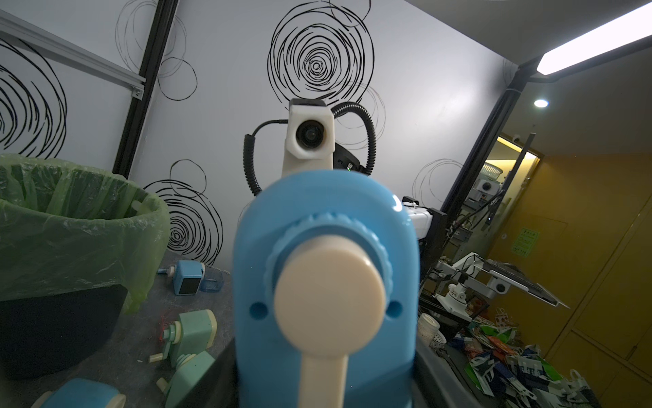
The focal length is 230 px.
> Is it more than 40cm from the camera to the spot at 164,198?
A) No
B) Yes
B) Yes
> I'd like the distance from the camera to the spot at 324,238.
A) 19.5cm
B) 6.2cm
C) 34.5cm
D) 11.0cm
B) 6.2cm
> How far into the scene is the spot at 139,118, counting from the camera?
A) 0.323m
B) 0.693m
B) 0.693m
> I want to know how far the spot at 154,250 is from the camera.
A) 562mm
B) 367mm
B) 367mm
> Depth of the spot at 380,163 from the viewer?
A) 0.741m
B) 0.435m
A) 0.741m
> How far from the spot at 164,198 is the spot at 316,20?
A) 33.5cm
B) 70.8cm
B) 70.8cm
